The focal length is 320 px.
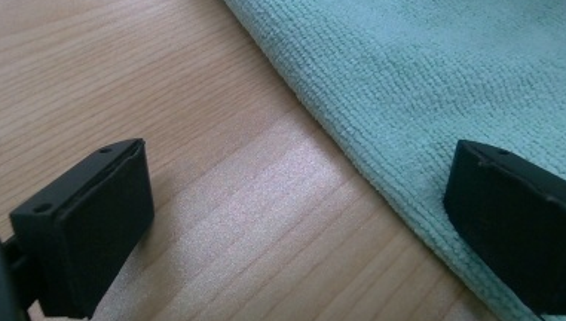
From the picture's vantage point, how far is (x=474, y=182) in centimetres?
7.9

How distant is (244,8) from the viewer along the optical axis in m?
0.107

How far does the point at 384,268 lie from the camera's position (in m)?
0.092

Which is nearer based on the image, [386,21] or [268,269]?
[268,269]

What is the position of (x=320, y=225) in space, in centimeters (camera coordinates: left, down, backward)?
(-1.1, 1.9, -9.6)

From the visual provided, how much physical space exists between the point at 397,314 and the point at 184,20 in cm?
12.7

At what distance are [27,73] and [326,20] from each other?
0.353 ft

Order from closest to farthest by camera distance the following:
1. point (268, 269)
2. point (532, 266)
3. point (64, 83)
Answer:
point (532, 266) → point (268, 269) → point (64, 83)

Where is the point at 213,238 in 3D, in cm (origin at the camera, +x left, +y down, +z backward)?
(2.0, 2.3, -9.3)

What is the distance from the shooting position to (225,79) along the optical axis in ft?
0.380

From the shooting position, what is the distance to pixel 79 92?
0.364 feet

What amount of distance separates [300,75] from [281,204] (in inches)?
1.60

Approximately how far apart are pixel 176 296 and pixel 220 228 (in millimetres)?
22

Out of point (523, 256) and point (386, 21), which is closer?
point (523, 256)

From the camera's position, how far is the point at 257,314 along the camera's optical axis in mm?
86

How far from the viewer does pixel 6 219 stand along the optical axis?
0.303 feet

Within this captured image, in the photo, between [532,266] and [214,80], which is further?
[214,80]

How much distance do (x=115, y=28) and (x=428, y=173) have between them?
0.408 feet

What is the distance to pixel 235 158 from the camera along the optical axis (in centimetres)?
10.4

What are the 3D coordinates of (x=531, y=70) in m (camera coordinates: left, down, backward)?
(-0.085, -0.031, -0.110)

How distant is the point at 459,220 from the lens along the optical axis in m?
0.085

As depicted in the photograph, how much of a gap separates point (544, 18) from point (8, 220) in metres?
0.199

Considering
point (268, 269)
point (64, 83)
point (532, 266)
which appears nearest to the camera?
point (532, 266)
